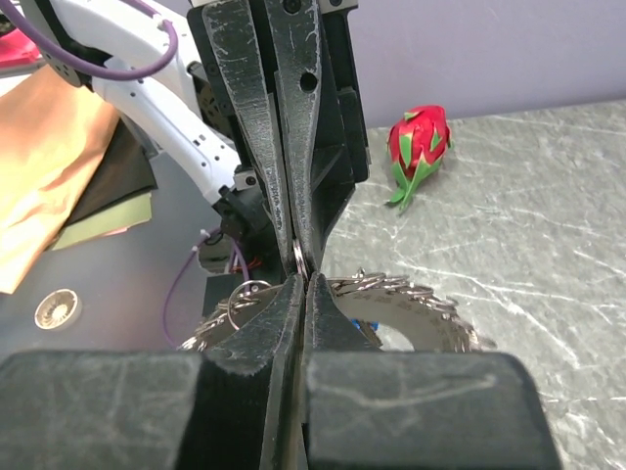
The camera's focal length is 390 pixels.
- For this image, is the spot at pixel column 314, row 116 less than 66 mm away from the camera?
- no
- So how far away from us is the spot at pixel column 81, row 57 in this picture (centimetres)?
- The spot at pixel column 81, row 57 sits about 40.2 cm away.
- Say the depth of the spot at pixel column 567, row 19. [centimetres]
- 62.3 cm.
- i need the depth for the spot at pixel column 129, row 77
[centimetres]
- 39.2 cm.
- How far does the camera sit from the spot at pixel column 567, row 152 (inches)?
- Somewhere near 25.4 in.
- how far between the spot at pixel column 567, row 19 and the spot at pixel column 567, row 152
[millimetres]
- I get 215 mm.
